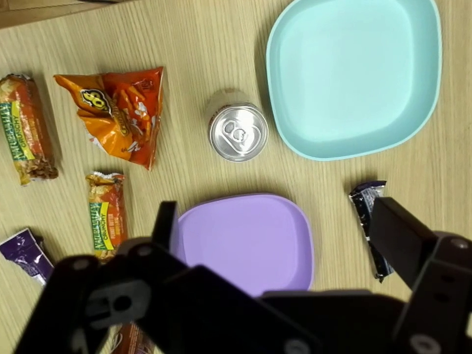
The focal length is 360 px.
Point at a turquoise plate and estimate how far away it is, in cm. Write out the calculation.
Location: (346, 73)
Edge pixels: (267, 80), (440, 80)
Span in the image = 440 - 267 = 173 px
Actual span ≈ 19.0 cm
Distance = focal length × actual span / span in the image = 360 × 19.0 / 173 = 39.5 cm
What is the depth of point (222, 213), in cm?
47.0
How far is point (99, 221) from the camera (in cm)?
44.0
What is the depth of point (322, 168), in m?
0.458
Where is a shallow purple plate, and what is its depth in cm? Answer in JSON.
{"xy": [246, 241], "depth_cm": 48.6}
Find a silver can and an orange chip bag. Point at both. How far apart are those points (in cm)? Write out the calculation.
Silver can: at (239, 132), depth ≈ 32.6 cm
Orange chip bag: at (126, 115), depth ≈ 37.1 cm
Gap across the image ≈ 11.5 cm
Depth gap = 37.1 - 32.6 = 4.5 cm
Total distance = √(gap across the image² + depth gap²) = √(11.5² + 4.5²) = 12.3 cm
